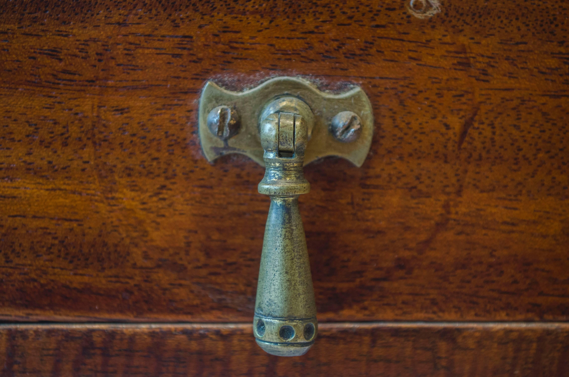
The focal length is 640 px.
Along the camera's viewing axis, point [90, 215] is 14 centimetres out.
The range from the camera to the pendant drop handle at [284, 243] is 13 centimetres.
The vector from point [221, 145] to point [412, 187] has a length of 4 centimetres.
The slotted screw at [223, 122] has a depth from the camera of 14 centimetres.
